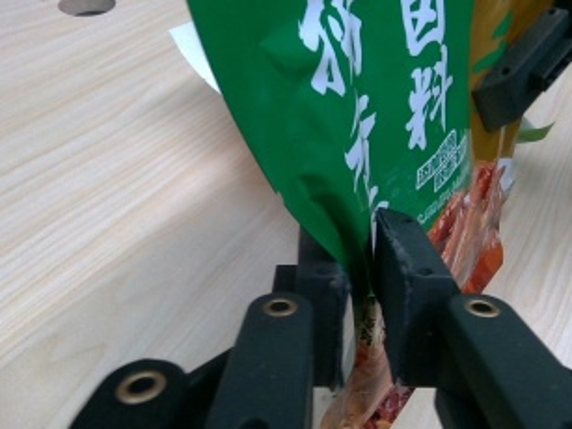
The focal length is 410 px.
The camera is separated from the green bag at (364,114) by 8 centimeters.
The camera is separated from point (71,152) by 28 centimeters.
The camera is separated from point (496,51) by 13 centimeters.
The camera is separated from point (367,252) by 9 centimeters.
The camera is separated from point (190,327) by 21 centimeters.
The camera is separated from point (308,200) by 8 centimeters.
